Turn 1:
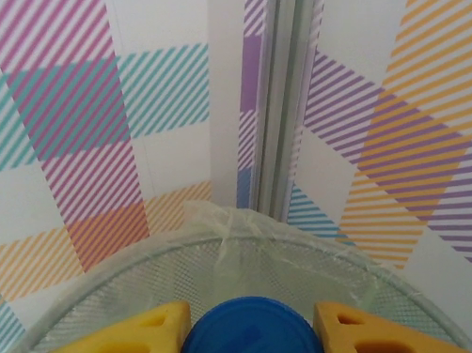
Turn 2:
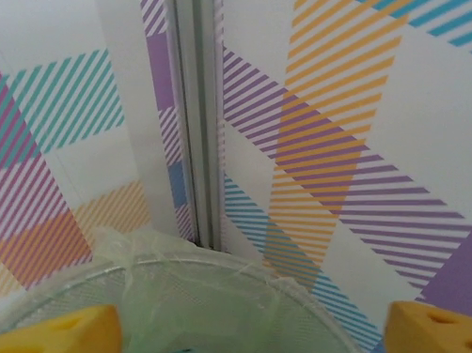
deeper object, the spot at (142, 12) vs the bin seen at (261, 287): The spot at (142, 12)
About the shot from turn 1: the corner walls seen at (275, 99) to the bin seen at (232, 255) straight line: 22.0 centimeters
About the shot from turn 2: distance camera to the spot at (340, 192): 30.6 centimeters
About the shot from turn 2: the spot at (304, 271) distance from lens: 41.8 centimeters
